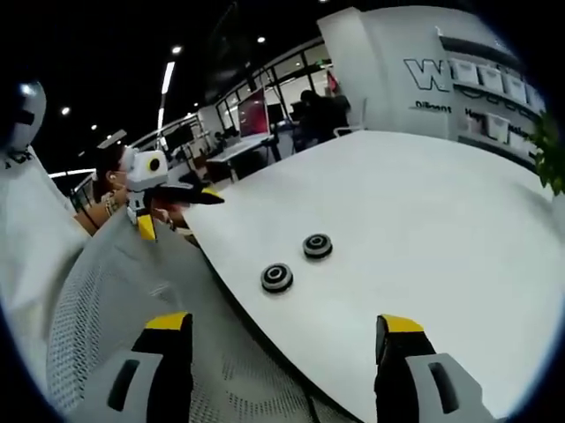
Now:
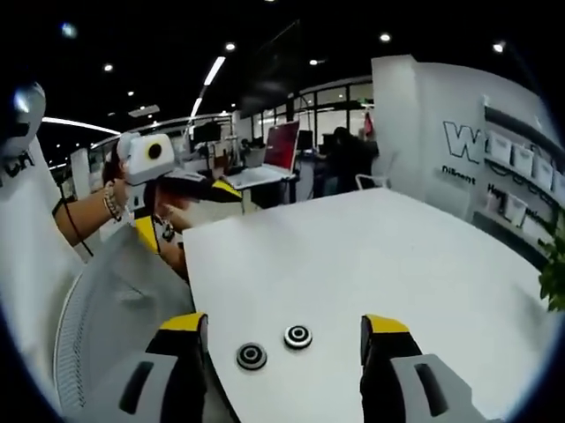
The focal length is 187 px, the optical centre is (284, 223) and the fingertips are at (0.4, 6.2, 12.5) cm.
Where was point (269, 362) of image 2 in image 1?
[294, 281]
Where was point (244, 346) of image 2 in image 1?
[267, 268]
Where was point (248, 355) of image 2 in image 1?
[272, 275]
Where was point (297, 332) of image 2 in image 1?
[315, 240]
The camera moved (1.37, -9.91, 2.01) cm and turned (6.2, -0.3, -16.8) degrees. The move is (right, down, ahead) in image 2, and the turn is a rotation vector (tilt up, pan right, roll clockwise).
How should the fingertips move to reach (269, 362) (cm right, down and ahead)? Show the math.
Same point in image 1: (294, 281)
Lens distortion: too large to triangulate
Depth by eye ≈ 21.7 cm
Right of the camera ≈ -2.3 cm
Down from the camera ≈ 20.3 cm
From the fingertips = (right, down, depth) − fingertips = (-2.3, 20.3, 21.7) − (0.4, 6.2, 12.5) = (-2.7, 14.1, 9.2) cm
Between the fingers? no
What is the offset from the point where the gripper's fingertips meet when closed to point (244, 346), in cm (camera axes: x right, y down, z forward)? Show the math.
Same point in image 1: (267, 268)
Lens distortion: too large to triangulate
Depth by eye ≈ 22.4 cm
Right of the camera ≈ -5.8 cm
Down from the camera ≈ 17.8 cm
From the fingertips = (right, down, depth) − fingertips = (-5.8, 17.8, 22.4) − (0.4, 6.2, 12.5) = (-6.2, 11.6, 9.9) cm
Between the fingers? no
